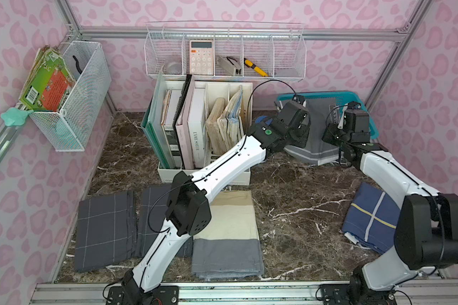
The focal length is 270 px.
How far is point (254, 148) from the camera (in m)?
0.608
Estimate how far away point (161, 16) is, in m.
0.943
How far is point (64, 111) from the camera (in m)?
0.702
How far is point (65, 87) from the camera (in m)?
0.820
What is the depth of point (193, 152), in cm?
94.8
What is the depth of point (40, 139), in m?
0.790
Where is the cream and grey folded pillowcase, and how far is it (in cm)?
(229, 247), 83.0 cm
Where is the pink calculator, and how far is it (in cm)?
(202, 61), 96.6 cm
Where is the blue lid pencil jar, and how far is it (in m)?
(269, 121), 0.684 m
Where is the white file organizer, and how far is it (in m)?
(205, 119), 0.933 m
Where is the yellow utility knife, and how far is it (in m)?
(258, 69), 0.997 m
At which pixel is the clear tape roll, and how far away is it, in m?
(175, 68), 1.000 m
